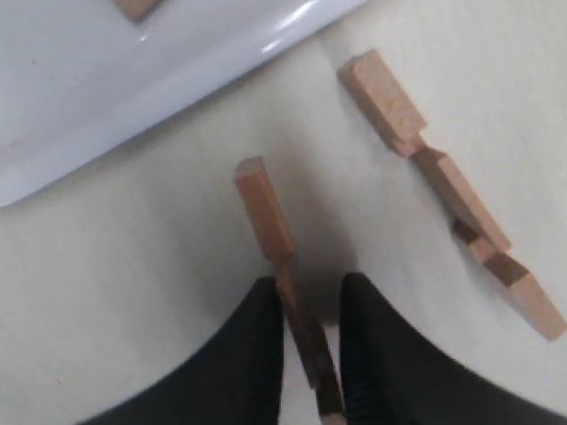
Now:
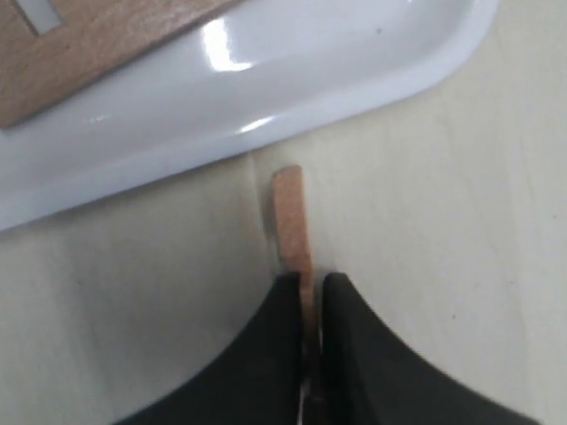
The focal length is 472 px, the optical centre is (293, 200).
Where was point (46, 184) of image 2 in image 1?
[187, 70]
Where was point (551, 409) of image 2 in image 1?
out of view
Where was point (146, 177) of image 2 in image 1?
[280, 44]
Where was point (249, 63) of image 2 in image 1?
out of view
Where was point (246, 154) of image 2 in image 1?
[374, 6]
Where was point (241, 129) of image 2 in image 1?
out of view
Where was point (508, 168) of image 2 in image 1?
out of view
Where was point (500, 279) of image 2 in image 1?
out of view
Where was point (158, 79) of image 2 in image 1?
out of view
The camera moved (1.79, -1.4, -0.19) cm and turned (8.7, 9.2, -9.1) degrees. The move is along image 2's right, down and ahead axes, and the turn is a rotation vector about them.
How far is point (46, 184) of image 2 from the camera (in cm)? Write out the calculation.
Same point in image 1: (187, 70)
Lens distortion: small
Corrected for the turn = (187, 70) rotated by (-8.7, -9.2, 9.1) degrees = (126, 119)
Disparity in x = 126 - 46 = 80 px
Pixels from centre = 126 - 293 = -167 px
Depth = (focal length * move right - pixels from centre * move ahead) / disparity = (472 * 1.79 - (-167) * (-0.19)) / 80 = (844.88 - 31.73) / 80 = 813.15 / 80 = 10.2 cm
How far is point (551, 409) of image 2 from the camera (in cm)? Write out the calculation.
Same point in image 1: out of view, so can't triangulate
Depth by eye ~ 14.6 cm
